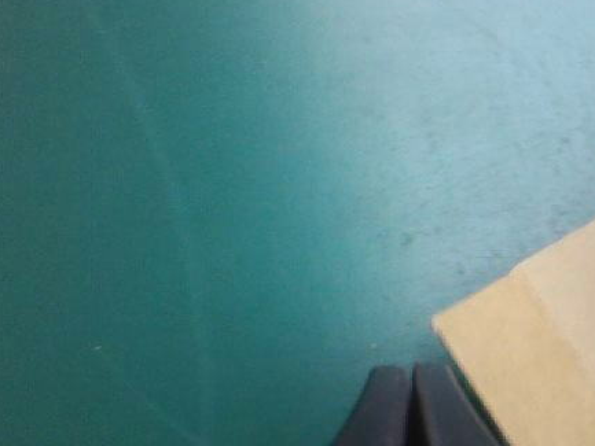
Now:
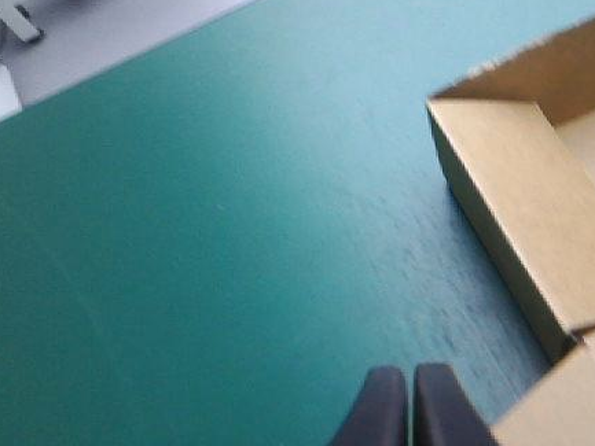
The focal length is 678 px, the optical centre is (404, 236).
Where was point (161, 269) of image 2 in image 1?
[247, 82]
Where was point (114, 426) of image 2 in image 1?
[154, 266]
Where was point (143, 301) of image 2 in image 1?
[217, 116]
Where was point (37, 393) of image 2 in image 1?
[55, 195]
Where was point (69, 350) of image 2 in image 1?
[106, 151]
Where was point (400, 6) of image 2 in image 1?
out of view
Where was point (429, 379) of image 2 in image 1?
on the gripper
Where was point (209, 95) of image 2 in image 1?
out of view
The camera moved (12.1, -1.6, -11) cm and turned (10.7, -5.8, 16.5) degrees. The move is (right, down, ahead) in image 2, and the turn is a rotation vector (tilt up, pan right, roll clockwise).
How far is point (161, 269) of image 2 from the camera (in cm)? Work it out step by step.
In image 1: (247, 82)
Lens distortion: small
Corrected for the turn = (247, 82) rotated by (-10.7, 5.8, -16.5) degrees = (302, 250)
Parallax in x = 302 - 161 = 141 px
Pixels from centre = 302 - 404 = -102 px
Depth = (focal length * move right - pixels from centre * move ahead) / parallax = (678 * 12.1 - (-102) * (-11)) / 141 = (8203.8 - 1122) / 141 = 7081.8 / 141 = 50.2 cm
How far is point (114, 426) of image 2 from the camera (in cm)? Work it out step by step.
In image 1: (154, 266)
Lens distortion: small
Corrected for the turn = (154, 266) rotated by (-10.7, 5.8, -16.5) degrees = (258, 452)
Parallax in x = 258 - 114 = 144 px
Pixels from centre = 258 - 404 = -146 px
Depth = (focal length * move right - pixels from centre * move ahead) / parallax = (678 * 12.1 - (-146) * (-11)) / 144 = (8203.8 - 1606) / 144 = 6597.8 / 144 = 45.8 cm
